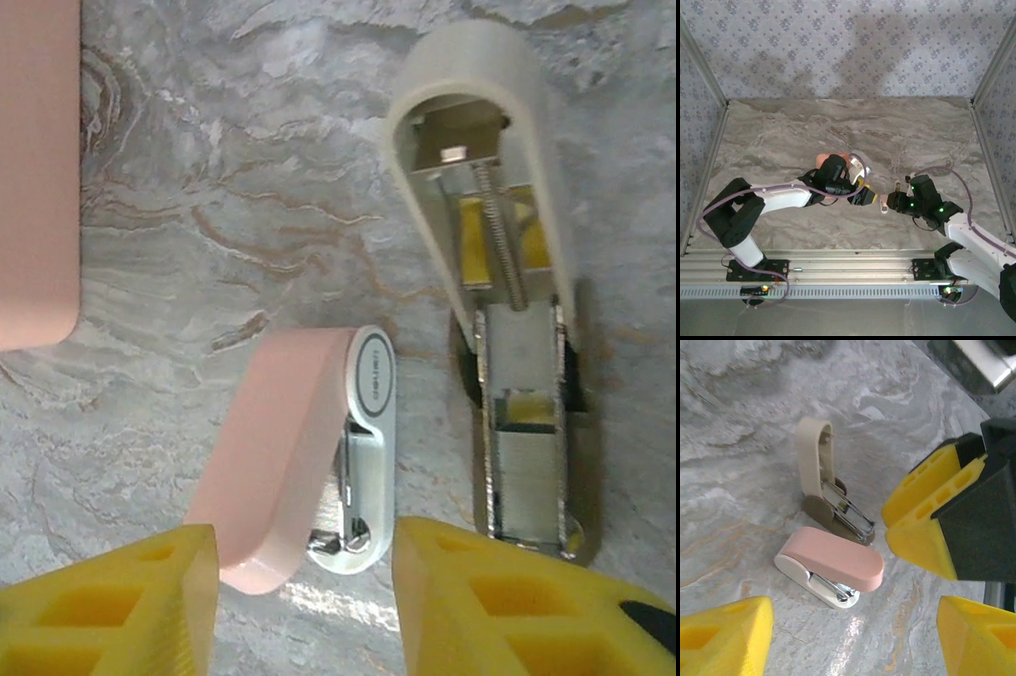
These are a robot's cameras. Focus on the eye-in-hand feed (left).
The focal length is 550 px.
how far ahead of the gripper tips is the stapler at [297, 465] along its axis 0.02m
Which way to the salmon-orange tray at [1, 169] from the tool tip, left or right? Left
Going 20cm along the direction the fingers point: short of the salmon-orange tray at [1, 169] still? No
